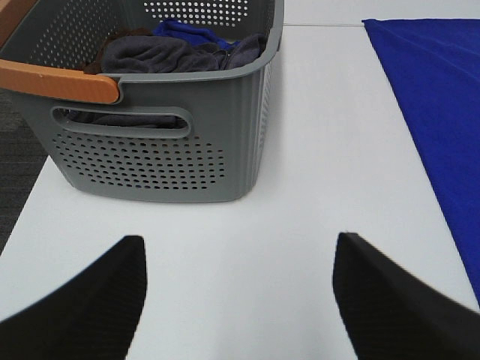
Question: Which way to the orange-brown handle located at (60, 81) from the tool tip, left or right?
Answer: Left.

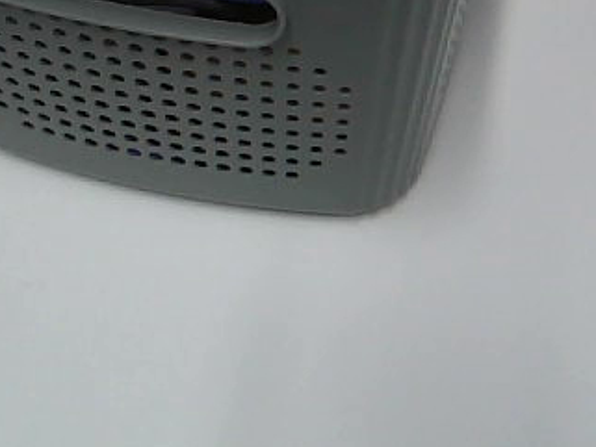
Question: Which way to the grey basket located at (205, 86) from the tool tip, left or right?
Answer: Left.

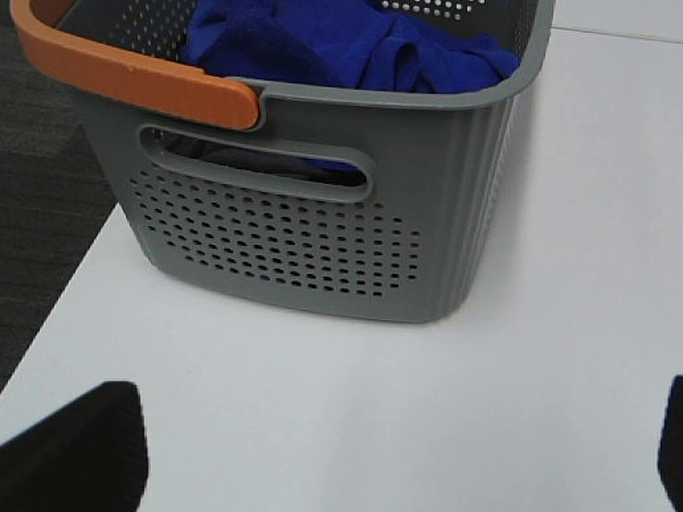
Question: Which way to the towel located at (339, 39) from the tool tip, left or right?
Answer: Left.

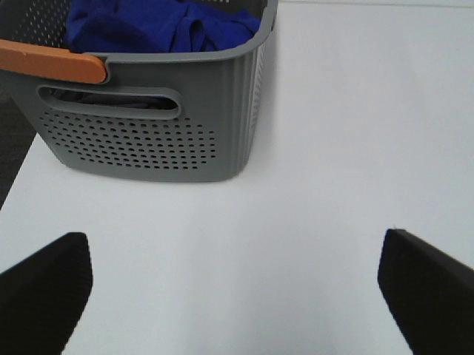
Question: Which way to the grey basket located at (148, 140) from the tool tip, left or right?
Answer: Left.

